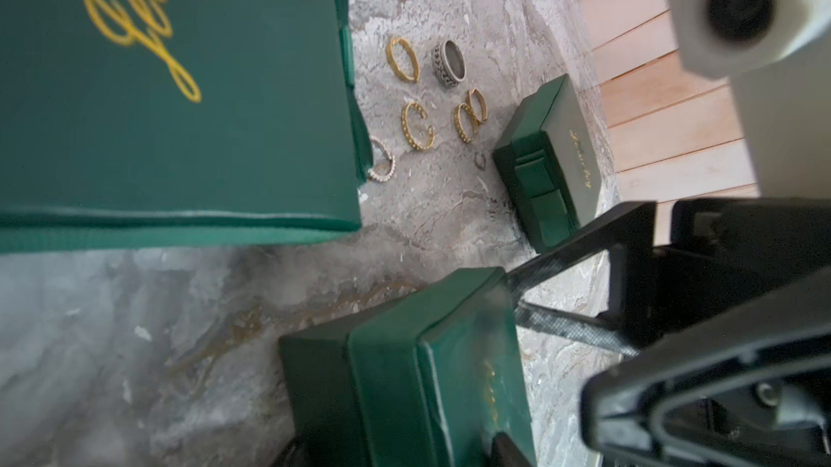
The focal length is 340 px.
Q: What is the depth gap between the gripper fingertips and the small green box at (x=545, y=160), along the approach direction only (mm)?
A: Estimated 128 mm.
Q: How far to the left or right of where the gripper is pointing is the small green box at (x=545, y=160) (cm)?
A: 8.2 cm to the right, approximately.
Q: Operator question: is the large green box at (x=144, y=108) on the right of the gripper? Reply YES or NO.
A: NO
